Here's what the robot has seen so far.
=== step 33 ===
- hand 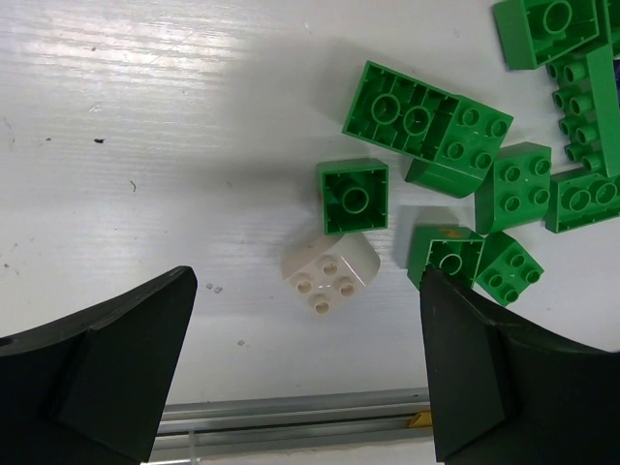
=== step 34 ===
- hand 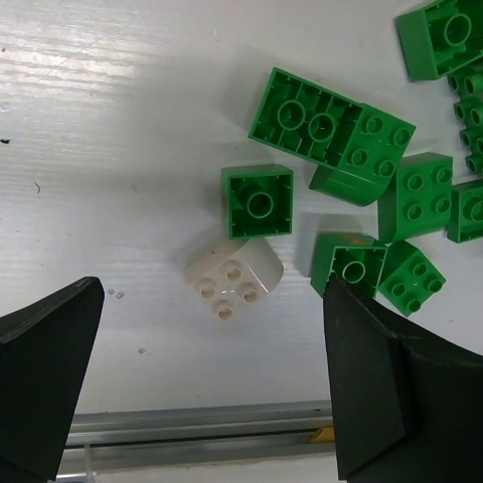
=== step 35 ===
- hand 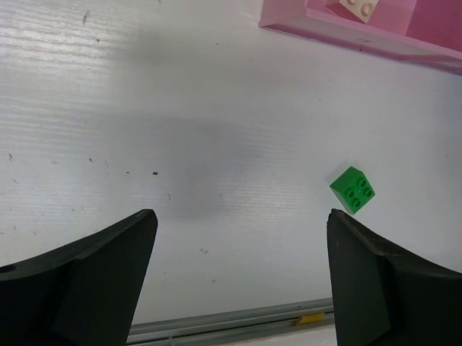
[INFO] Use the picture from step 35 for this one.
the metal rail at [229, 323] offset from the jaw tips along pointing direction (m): 0.013
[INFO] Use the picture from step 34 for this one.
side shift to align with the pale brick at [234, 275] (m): right by 0.016
